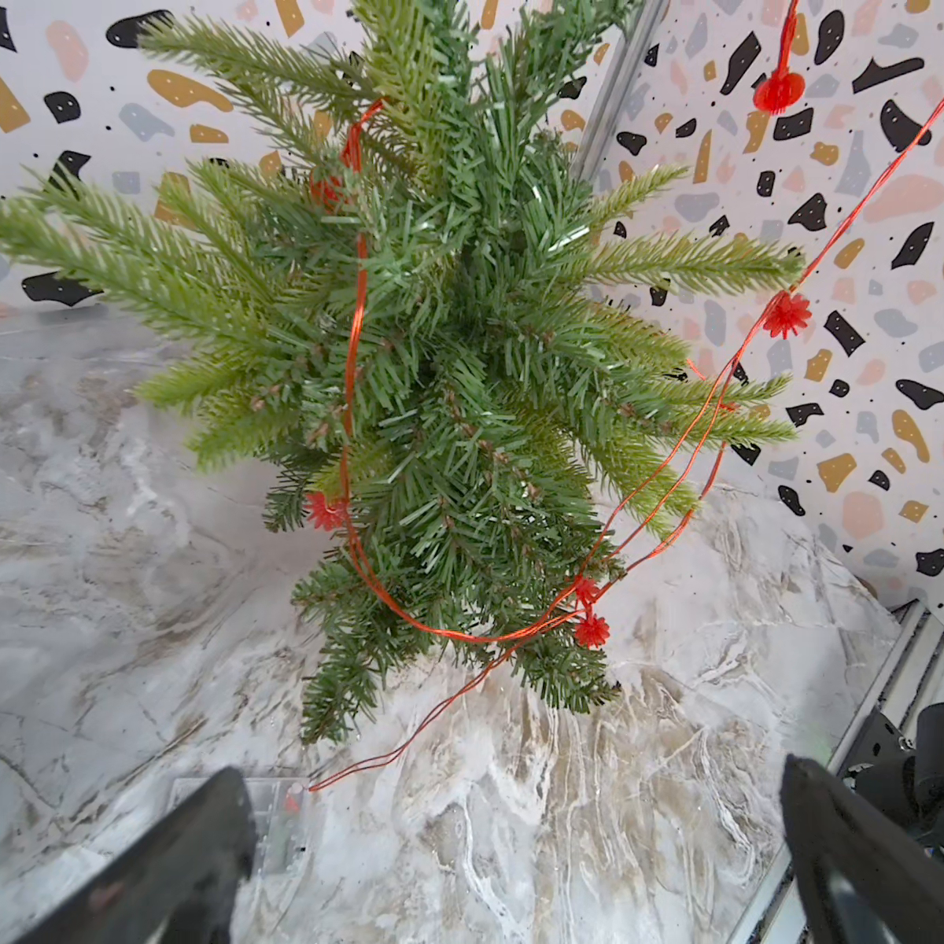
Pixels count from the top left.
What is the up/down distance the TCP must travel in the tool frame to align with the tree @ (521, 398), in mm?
Up by 19 millimetres.
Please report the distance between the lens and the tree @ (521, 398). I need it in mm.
Around 226 millimetres.
